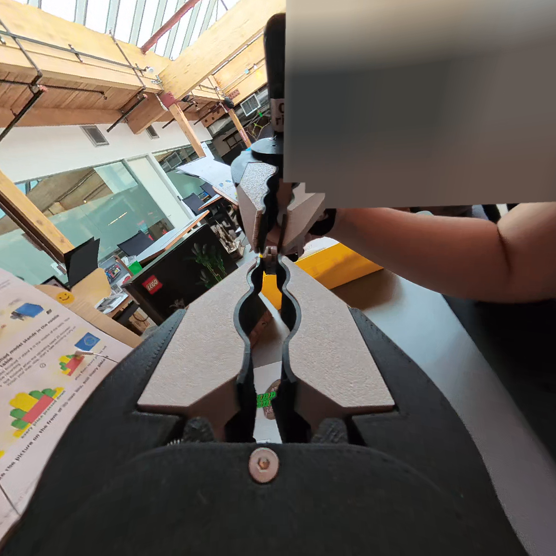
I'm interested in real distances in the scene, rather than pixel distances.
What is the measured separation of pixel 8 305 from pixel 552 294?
0.715 meters

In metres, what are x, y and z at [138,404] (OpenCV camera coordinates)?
(-0.035, 0.031, 0.063)

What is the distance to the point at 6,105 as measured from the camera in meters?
3.920

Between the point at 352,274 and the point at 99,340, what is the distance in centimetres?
50.2

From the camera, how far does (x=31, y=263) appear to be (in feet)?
11.597

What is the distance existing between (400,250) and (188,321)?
29.2 centimetres

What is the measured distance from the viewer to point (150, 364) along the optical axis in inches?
2.90

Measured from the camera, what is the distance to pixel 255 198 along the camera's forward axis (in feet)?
0.556

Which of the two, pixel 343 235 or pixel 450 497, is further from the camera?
pixel 343 235

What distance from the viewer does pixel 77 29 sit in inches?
161.42

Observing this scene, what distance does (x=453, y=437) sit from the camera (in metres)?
0.058

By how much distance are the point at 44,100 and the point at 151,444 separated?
21.423 feet

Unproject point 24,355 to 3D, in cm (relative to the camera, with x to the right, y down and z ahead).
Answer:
(-36.5, 11.1, 36.4)

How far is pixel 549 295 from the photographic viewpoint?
0.977 feet

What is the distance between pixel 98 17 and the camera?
450.7 centimetres

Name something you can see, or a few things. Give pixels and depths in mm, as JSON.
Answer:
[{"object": "black Lego box", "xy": [175, 274], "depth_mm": 467}, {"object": "printed instruction sheet", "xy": [20, 376], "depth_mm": 350}, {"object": "grey table", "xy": [415, 349], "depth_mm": 374}, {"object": "yellow box", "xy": [331, 267], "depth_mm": 565}]

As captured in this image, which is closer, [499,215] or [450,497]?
[450,497]

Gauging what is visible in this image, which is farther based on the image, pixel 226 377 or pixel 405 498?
pixel 226 377
